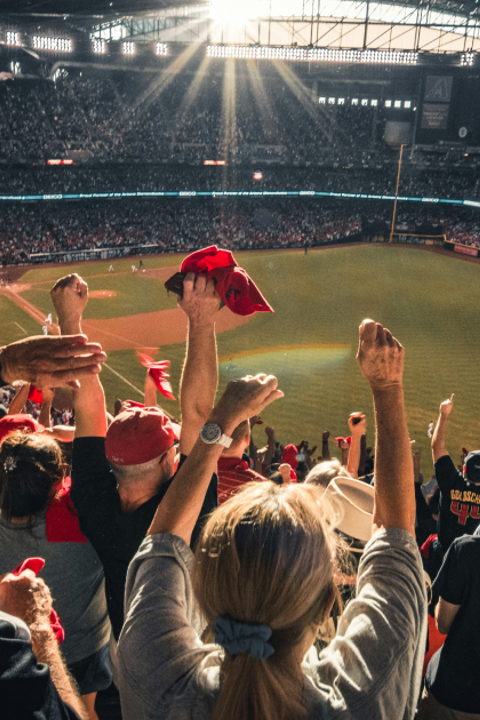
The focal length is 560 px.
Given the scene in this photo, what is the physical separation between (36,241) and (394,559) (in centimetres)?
4324

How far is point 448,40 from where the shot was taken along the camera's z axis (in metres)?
48.8

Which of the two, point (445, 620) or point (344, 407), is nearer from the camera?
point (445, 620)

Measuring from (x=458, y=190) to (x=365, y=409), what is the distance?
124 feet

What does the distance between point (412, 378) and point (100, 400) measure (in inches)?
715

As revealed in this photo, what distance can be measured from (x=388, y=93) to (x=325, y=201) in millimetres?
11290

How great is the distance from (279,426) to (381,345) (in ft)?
47.4

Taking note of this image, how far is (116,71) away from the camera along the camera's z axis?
50281mm

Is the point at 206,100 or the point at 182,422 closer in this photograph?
the point at 182,422

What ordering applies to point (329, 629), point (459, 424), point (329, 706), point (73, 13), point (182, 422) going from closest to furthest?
point (329, 706) → point (329, 629) → point (182, 422) → point (459, 424) → point (73, 13)

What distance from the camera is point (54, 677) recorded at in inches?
83.7

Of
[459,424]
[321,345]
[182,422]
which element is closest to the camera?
[182,422]

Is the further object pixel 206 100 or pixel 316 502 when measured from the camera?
pixel 206 100

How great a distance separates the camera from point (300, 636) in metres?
1.59

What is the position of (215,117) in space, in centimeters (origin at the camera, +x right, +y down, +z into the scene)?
(-234, -2286, 5272)

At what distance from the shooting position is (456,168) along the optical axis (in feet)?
162

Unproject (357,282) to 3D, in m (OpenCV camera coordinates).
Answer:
(7.17, -4.74, 34.03)

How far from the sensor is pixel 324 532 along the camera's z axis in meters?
1.69

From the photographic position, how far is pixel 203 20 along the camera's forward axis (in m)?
51.1

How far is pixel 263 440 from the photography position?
51.6 feet

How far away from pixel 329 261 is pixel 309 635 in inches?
1510

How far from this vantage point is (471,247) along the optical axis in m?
41.1

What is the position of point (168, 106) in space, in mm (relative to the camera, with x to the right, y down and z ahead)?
(-6716, -23780, 52438)
